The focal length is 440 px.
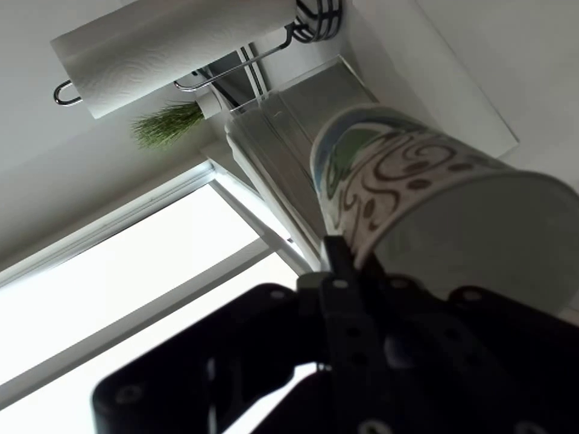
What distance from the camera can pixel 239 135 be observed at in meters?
0.584

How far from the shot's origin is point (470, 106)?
0.430 metres

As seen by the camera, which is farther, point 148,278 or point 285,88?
point 148,278

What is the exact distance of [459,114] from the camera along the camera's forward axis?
44.8 centimetres

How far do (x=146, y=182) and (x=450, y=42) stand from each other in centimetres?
169.4

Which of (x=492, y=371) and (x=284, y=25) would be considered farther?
(x=284, y=25)

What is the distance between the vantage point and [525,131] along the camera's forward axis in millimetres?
389

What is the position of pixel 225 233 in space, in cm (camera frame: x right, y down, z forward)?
(-21.3, 5.5, 146.4)

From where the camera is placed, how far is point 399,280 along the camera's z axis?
5.17 inches

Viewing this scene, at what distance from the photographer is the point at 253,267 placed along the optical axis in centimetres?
109.2

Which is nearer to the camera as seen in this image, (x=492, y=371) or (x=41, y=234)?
(x=492, y=371)

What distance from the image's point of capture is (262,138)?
577mm

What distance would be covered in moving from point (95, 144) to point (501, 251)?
1.795 meters

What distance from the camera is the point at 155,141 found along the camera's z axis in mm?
1703

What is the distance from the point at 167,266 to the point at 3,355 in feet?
1.705

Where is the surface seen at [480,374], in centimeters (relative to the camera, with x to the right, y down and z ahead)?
(3.6, 3.0, 8.6)

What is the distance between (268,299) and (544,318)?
2.73 inches
